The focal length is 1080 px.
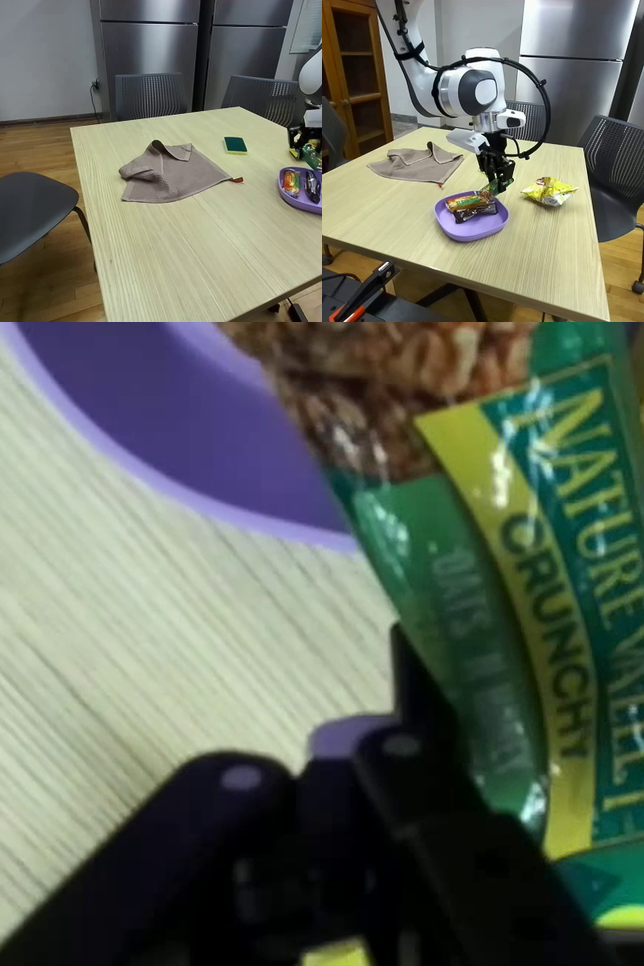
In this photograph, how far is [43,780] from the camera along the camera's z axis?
0.28 metres

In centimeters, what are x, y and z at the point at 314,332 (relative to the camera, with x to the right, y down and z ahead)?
(-0.1, -3.6, 12.3)

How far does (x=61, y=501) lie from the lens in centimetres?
23.5

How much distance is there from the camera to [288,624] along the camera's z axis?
0.802 ft

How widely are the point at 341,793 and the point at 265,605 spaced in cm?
12.0

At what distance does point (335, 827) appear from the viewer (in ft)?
0.40

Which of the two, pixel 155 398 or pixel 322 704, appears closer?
pixel 155 398

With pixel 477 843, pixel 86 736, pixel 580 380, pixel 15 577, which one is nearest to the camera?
pixel 477 843

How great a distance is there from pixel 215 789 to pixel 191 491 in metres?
0.09

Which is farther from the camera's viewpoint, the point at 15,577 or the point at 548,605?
the point at 15,577

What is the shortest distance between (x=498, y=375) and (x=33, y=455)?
135mm

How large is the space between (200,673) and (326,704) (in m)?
0.03

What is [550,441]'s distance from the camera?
0.421 feet

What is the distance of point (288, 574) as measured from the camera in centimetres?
23.8

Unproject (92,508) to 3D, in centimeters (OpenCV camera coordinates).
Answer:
(-5.0, -2.9, 23.5)

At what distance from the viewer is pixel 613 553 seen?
0.444ft

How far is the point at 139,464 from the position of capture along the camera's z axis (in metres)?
0.20

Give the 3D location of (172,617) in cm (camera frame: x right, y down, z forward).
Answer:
(-3.4, -0.6, 24.7)

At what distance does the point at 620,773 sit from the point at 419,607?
3.7cm

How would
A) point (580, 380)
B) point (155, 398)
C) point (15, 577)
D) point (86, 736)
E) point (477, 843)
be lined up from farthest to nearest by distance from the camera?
point (86, 736) → point (15, 577) → point (155, 398) → point (580, 380) → point (477, 843)

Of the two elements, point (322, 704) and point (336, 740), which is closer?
point (336, 740)

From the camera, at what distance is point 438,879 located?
0.09m

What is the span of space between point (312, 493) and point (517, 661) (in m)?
0.08
